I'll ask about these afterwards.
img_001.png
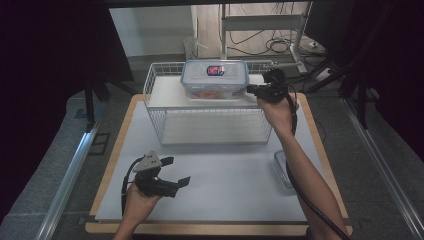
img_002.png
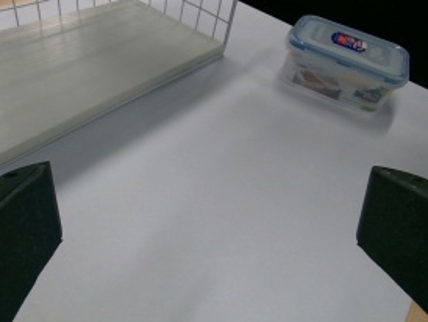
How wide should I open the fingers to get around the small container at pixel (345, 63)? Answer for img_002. 12.0 cm
